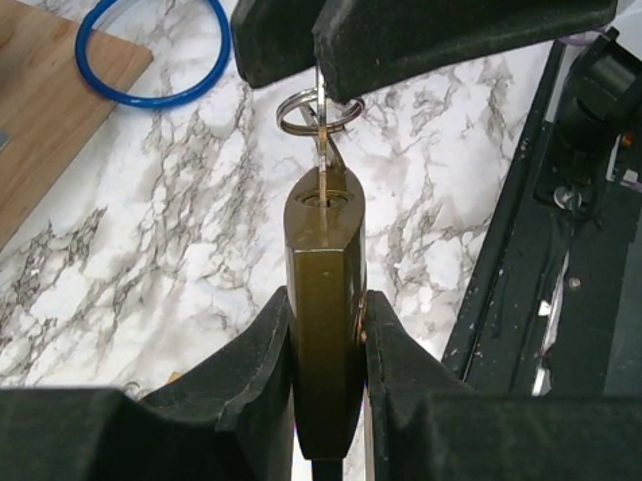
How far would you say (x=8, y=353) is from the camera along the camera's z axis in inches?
19.87

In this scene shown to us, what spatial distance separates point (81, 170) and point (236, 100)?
0.19 m

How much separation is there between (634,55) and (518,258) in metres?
0.22

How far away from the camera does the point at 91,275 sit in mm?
536

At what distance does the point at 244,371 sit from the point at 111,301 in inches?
18.74

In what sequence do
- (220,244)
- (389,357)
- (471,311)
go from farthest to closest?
(220,244)
(471,311)
(389,357)

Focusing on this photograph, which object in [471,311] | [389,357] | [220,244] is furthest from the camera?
[220,244]

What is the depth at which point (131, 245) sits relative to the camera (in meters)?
0.55

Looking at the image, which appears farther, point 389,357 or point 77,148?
point 77,148

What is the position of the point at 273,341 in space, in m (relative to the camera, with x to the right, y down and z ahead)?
(-0.009, 0.020, 0.103)

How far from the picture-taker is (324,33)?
0.09 metres

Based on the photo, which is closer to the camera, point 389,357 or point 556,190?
point 389,357

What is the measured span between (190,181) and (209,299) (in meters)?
0.14

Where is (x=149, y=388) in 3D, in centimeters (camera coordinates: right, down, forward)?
(-15.5, 13.4, 48.8)

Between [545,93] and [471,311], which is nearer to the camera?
[471,311]

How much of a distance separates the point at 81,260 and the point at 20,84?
239 millimetres

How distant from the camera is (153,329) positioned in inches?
20.12

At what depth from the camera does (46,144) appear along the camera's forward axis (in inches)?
23.12

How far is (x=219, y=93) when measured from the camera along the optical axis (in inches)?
24.77

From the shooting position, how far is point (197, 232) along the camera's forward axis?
553 mm

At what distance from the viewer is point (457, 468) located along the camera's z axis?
0.099 feet

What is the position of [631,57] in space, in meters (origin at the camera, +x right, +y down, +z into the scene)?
(0.281, -0.166, 0.454)

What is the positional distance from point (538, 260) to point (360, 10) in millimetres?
501
